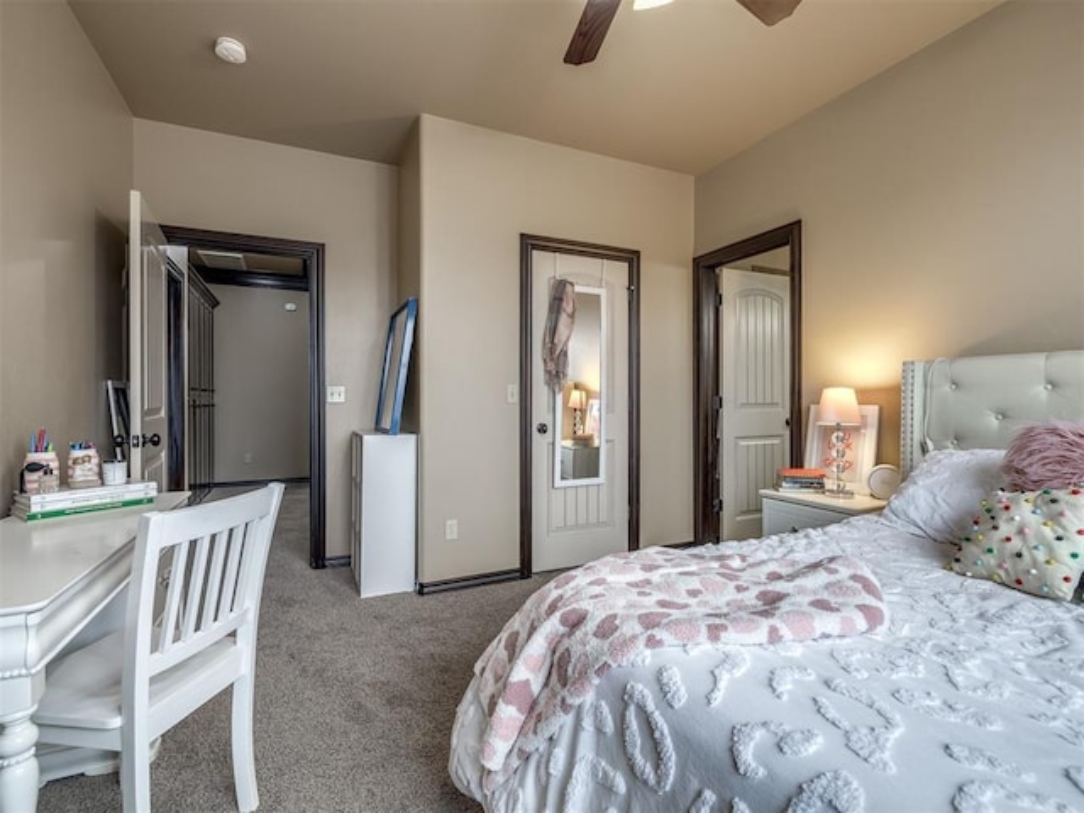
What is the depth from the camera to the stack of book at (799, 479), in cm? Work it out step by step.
Edges: (778, 477), (825, 480)
Real size across the view ≈ 24.3 cm
Apparent size = sqrt((825 - 778)^2 + (480 - 477)^2) = 47 px
Focal length ≈ 530 px
Distance from the camera = focal length * real size / apparent size = 530 * 24.3 / 47 = 274.0 cm
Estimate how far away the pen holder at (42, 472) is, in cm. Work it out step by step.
Edges: (39, 451), (39, 493)
Real size across the view ≈ 13.5 cm
Apparent size = 493 - 451 = 42 px
Distance from the camera = focal length * real size / apparent size = 530 * 13.5 / 42 = 170.4 cm
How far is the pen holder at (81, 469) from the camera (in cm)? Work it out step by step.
Edges: (83, 447), (83, 487)
Real size across the view ≈ 13.8 cm
Apparent size = 487 - 447 = 40 px
Distance from the camera = focal length * real size / apparent size = 530 * 13.8 / 40 = 182.8 cm
